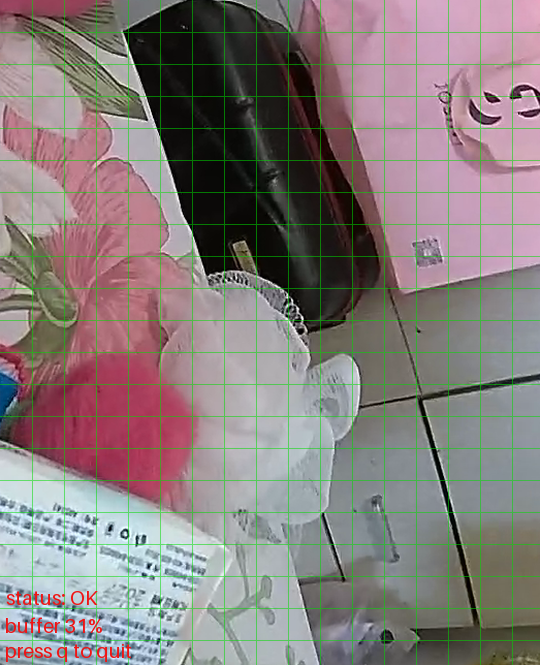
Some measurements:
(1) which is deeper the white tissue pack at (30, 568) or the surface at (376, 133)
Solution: The surface at (376, 133)
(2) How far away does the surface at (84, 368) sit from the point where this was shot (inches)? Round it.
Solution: Roughly 7 in
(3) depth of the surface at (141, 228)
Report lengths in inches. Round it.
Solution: Roughly 11 in
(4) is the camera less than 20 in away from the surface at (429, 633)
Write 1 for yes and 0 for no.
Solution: 0
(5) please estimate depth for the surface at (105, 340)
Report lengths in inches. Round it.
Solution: Roughly 10 in
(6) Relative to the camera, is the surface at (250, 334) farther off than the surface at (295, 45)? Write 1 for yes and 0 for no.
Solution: 0
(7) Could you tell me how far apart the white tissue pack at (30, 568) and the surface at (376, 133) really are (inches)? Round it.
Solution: Roughly 26 in
